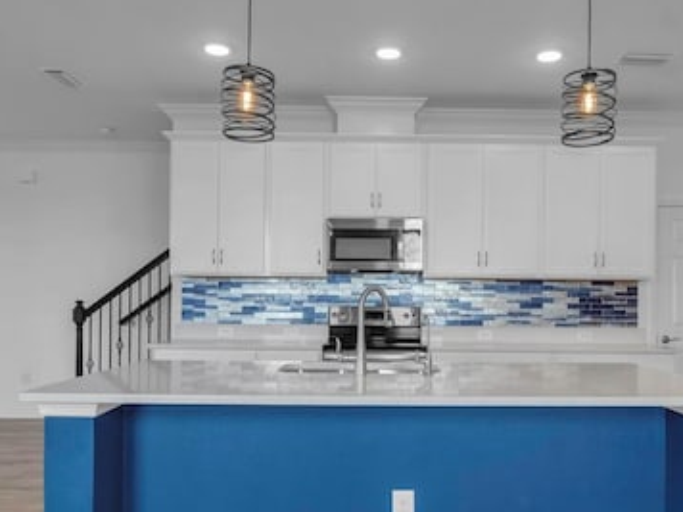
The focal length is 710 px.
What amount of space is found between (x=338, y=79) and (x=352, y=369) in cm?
259

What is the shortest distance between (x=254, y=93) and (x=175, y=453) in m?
1.50

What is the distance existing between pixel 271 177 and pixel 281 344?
1.33 m

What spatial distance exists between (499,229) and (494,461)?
303 cm

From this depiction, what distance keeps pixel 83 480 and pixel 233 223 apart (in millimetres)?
3270

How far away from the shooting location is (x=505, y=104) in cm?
566

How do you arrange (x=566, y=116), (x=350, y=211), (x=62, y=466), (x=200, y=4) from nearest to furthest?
(x=62, y=466) → (x=566, y=116) → (x=200, y=4) → (x=350, y=211)

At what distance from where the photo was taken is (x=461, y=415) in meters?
2.73

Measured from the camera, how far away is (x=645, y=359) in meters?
5.14

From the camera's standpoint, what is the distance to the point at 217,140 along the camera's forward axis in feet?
18.5

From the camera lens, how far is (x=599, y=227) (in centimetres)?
545

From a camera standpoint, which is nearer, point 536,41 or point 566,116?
point 566,116

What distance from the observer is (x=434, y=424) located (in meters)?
2.73

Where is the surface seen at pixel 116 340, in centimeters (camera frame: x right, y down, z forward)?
(-218, 83, 696)

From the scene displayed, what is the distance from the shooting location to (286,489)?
274cm

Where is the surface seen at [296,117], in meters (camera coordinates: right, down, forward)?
(-0.36, -1.11, 5.88)

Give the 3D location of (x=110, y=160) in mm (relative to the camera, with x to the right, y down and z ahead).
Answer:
(-2273, -933, 7233)

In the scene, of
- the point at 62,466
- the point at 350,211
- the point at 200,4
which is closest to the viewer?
the point at 62,466

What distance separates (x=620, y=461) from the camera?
2.69 m

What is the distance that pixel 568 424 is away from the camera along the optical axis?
271 centimetres

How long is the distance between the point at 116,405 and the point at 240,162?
3218 millimetres

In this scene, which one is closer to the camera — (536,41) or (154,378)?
(154,378)

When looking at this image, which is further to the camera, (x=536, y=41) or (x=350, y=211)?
(x=350, y=211)
